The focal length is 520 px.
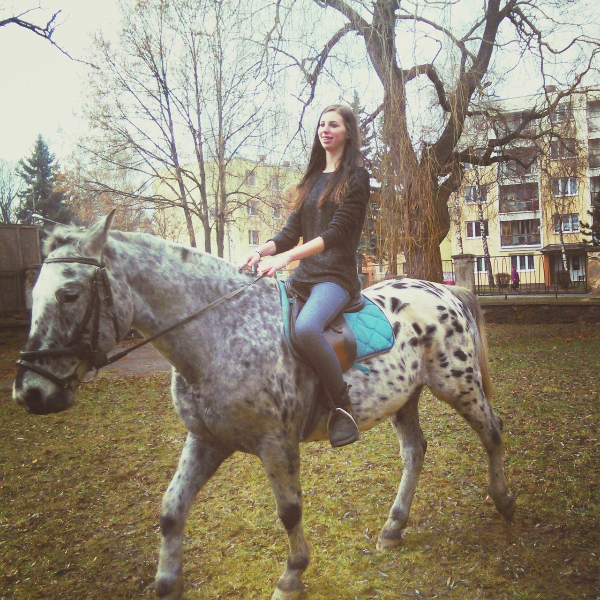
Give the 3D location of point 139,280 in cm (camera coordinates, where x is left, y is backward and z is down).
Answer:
(76, -245, -9)

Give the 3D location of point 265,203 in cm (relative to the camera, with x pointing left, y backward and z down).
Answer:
(101, -1492, -280)

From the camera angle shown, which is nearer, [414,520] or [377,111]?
[414,520]

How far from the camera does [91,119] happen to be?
14.5 meters

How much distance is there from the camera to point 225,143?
1376 centimetres

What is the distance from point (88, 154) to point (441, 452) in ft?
46.5

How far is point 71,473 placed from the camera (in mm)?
5086

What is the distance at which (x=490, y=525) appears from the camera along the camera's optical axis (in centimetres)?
359

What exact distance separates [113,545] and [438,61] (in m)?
8.04

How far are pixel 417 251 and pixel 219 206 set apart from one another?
8.18 meters

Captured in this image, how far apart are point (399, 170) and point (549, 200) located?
193 inches

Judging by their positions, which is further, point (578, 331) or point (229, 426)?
point (578, 331)

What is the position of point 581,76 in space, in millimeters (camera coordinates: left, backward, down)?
(-5520, -10109, -4382)

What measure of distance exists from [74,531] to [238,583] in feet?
5.10

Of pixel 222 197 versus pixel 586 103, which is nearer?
pixel 586 103

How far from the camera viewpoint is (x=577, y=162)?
1089 cm

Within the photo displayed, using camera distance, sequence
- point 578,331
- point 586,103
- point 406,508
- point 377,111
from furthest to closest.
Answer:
point 578,331 → point 586,103 → point 377,111 → point 406,508

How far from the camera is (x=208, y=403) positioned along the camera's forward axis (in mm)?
2492

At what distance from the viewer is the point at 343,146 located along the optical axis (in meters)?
3.00

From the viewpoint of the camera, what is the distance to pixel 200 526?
12.5 ft

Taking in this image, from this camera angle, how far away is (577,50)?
33.0ft

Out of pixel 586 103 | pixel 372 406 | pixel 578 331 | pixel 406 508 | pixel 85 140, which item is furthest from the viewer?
pixel 85 140

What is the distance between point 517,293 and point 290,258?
52.1 feet
